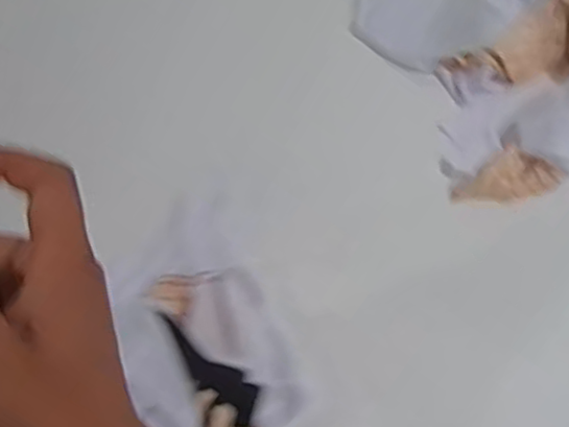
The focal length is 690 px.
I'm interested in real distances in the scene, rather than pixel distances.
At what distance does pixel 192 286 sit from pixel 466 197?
33.8 centimetres

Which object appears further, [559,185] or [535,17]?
[535,17]

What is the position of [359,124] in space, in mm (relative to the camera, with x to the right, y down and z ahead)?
(96, -107, 871)

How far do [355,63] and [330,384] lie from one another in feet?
1.42

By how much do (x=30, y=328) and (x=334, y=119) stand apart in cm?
63.8

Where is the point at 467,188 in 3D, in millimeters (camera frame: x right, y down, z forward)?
(220, -28, 821)

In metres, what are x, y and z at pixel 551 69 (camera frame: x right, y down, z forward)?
(0.347, -0.183, 0.901)

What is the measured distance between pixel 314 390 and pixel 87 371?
44.4 cm

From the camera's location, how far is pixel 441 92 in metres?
0.90

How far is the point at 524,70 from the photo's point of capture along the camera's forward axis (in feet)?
2.87

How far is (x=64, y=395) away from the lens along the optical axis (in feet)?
0.92

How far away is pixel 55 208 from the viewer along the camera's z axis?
29.2 cm

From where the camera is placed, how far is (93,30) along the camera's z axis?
3.739ft

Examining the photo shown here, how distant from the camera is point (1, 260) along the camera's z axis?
0.30 meters

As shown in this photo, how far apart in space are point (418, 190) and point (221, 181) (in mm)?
236

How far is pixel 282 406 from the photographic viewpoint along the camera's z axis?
2.208 ft

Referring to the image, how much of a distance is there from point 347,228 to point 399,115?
17.5 cm

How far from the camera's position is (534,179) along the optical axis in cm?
81.2

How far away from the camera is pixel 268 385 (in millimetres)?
674
